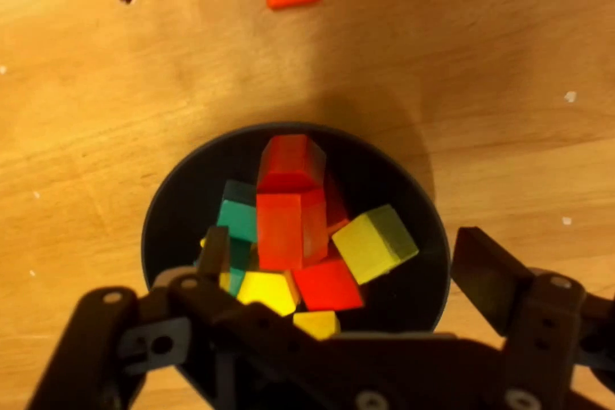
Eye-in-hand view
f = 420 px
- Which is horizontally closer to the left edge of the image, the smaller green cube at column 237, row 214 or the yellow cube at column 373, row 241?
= the smaller green cube
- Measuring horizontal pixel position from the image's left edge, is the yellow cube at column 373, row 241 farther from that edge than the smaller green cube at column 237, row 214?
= yes
